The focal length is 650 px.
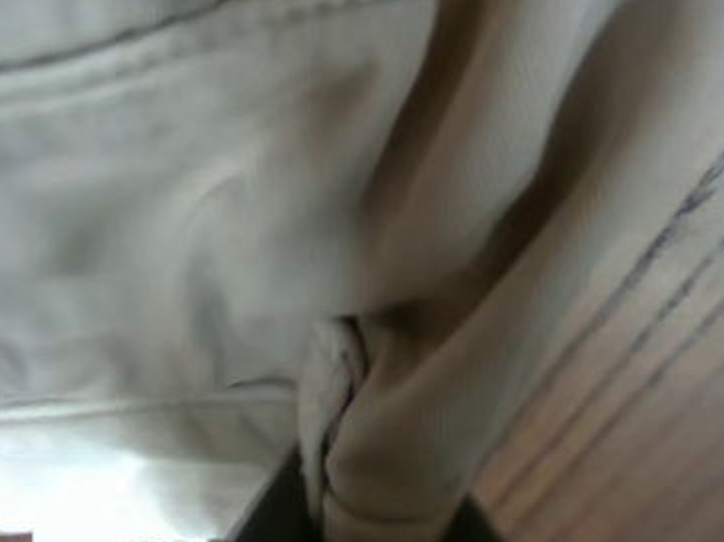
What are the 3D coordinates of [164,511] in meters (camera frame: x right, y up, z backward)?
(-0.038, -0.046, -0.126)

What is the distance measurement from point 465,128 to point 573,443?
0.056 metres

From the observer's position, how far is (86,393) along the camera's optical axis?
0.114m

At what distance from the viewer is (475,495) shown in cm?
11.3

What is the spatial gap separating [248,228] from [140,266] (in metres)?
0.019

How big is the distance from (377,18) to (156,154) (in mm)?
36

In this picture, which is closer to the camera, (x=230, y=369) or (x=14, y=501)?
(x=230, y=369)

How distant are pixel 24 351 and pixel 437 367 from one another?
70mm

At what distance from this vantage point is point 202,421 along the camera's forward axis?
0.374 feet

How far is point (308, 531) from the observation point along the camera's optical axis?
0.069m

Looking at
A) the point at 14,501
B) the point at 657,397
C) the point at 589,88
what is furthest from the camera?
the point at 14,501

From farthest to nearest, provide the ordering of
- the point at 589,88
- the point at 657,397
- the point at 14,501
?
the point at 14,501
the point at 657,397
the point at 589,88

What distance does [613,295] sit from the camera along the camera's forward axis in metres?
0.091

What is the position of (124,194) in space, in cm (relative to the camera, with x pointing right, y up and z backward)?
(-3.4, 1.1, -9.4)

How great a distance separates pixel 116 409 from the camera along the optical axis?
0.115 meters

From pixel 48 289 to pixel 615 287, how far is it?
0.282ft

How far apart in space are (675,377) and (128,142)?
86 millimetres

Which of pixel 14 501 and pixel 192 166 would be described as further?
pixel 14 501

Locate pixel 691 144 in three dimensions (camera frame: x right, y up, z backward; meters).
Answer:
(0.041, 0.016, -0.079)

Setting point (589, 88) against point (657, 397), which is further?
point (657, 397)

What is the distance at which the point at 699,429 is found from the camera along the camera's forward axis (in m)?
0.101

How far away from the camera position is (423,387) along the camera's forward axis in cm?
9.0

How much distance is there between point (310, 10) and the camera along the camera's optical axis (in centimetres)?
7.7
